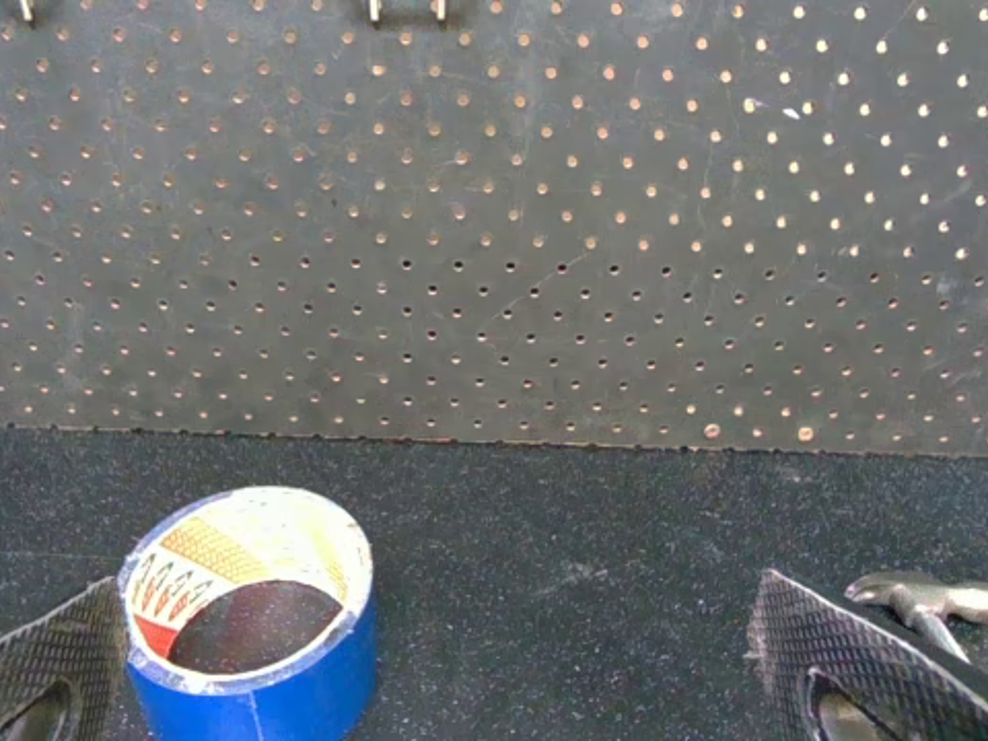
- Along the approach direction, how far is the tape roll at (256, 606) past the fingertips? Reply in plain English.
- The forward distance from the fingertips along the gripper's axis to the tape roll at (256, 606) is 12.9 cm.
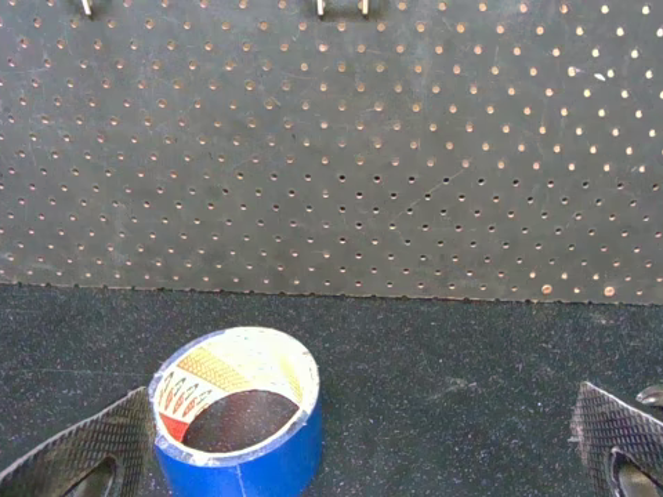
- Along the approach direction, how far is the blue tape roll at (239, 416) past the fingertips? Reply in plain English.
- The forward distance from the fingertips along the gripper's axis to the blue tape roll at (239, 416) is 12.2 cm.
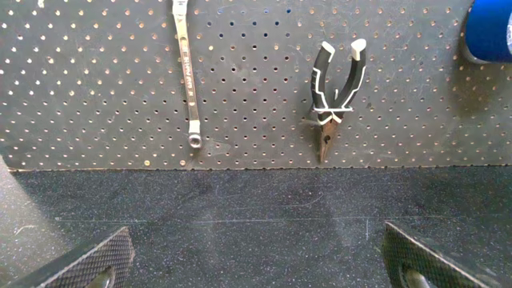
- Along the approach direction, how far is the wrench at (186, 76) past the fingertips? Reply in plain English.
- The forward distance from the fingertips along the gripper's axis to the wrench at (186, 76) is 23.9 cm.
